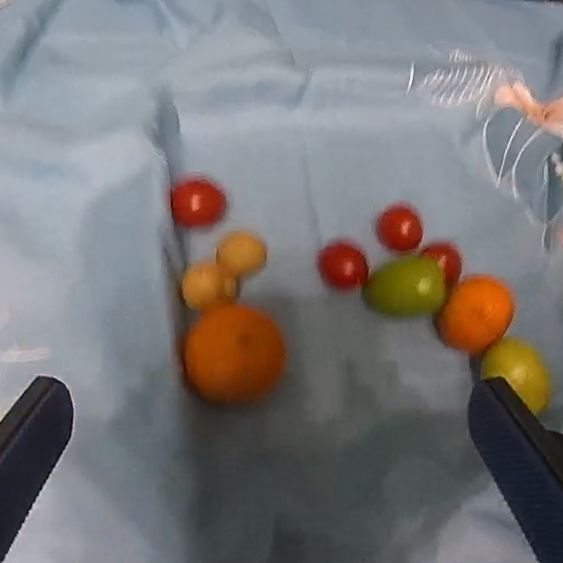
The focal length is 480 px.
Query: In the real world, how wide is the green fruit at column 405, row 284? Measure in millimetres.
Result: Roughly 42 millimetres.
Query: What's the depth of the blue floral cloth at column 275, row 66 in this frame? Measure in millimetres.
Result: Roughly 327 millimetres.
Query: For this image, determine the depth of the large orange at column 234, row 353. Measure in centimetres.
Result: Roughly 19.0 centimetres.
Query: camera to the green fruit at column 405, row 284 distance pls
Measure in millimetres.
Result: Roughly 229 millimetres.
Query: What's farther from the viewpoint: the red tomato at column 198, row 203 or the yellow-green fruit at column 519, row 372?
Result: The red tomato.
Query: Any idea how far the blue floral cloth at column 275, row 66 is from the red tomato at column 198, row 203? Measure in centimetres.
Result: Roughly 13.5 centimetres.
